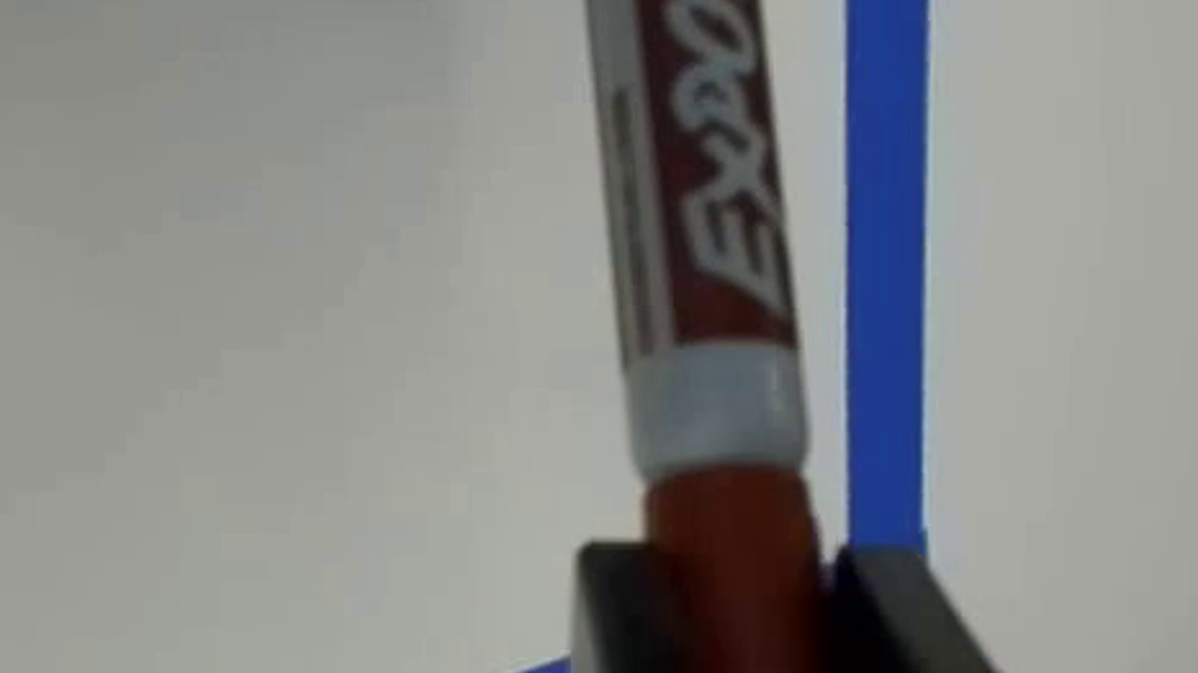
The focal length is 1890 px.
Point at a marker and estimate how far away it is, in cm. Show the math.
Pixel: (677, 75)
Opposite edges: (608, 209), (779, 192)
Apparent size = sqrt((779 - 608)^2 + (209 - 192)^2) = 172 px
Actual size ≈ 1.6 cm
Depth = focal length * actual size / apparent size = 1890 * 1.6 / 172 = 17.6 cm
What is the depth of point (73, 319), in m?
0.329
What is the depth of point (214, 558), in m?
0.359
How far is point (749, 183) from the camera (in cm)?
17.7
